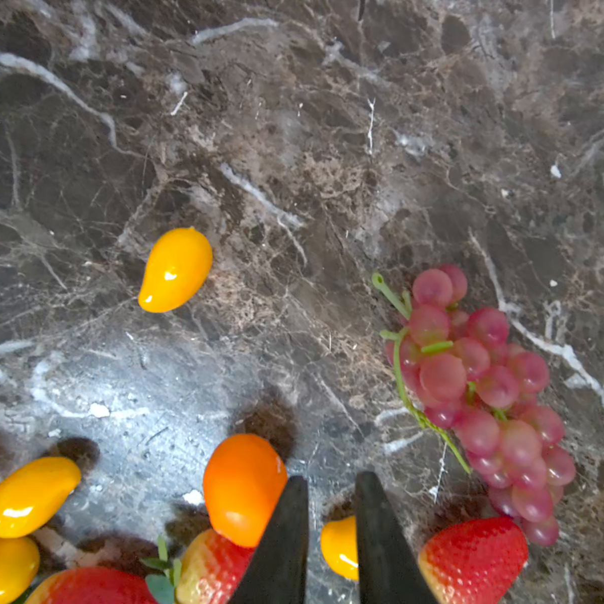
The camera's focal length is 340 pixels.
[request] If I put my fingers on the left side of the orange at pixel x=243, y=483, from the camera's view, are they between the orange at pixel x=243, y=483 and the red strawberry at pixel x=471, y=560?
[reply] No
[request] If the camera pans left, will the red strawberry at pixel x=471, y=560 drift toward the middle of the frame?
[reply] No
